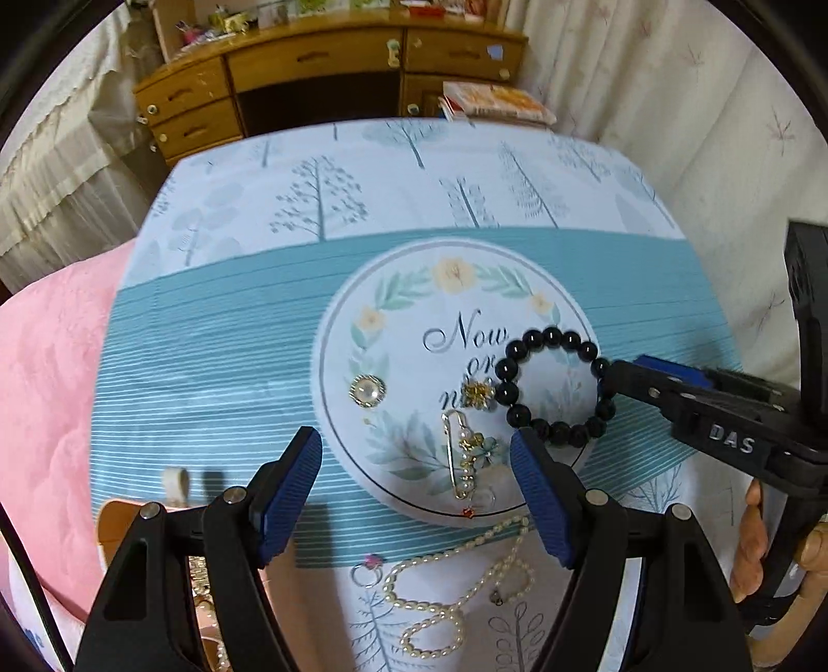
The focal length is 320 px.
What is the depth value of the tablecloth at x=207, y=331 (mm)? 202 mm
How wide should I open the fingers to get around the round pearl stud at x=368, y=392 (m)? 0.023 m
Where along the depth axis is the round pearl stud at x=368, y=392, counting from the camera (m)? 0.193 m
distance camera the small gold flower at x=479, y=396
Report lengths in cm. 19.4 cm
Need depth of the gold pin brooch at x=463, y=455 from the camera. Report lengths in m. 0.181 m
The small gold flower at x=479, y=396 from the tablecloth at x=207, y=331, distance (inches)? 7.8 in
